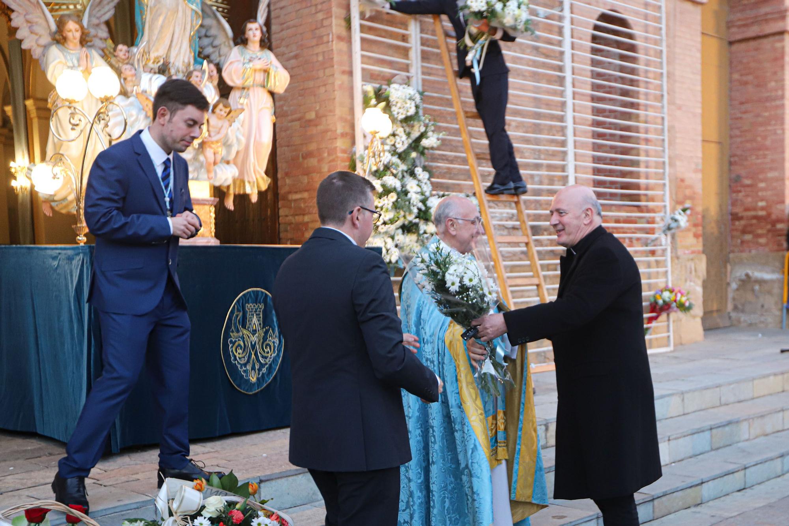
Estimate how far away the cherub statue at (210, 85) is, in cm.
657.4
